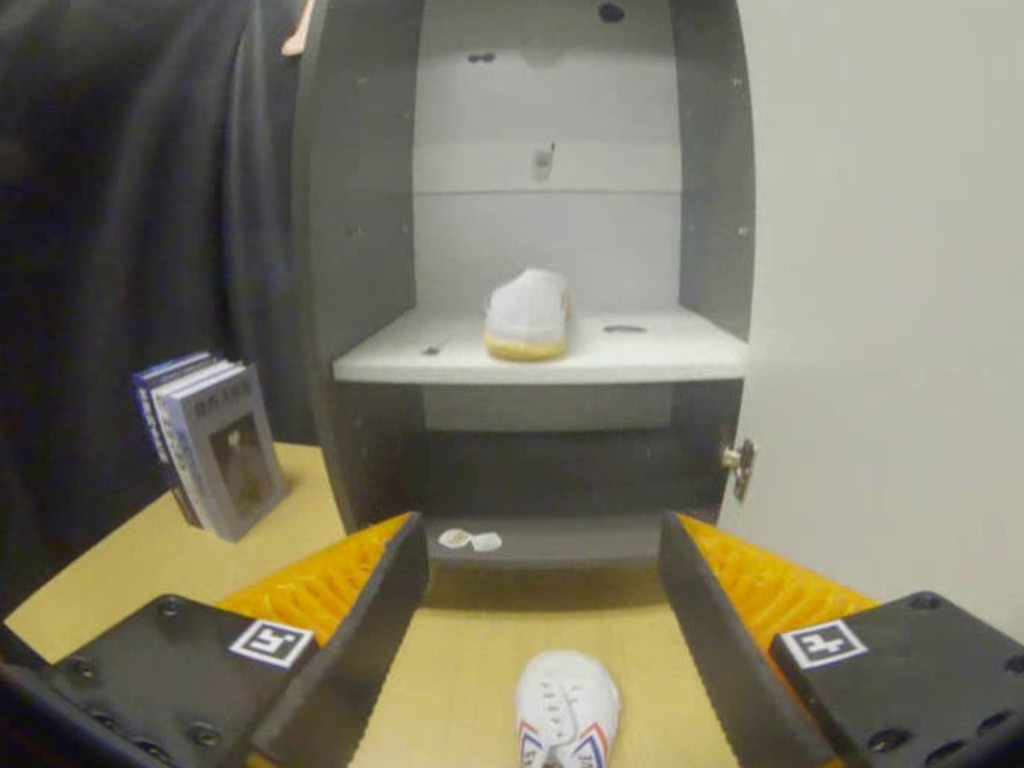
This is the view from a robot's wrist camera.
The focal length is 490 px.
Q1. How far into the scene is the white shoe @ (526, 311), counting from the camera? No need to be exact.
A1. The z-distance from the camera to the white shoe @ (526, 311) is 0.34m.

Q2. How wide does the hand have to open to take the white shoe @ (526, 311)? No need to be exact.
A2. To grasp the white shoe @ (526, 311), the gripper must open about 0.06m.

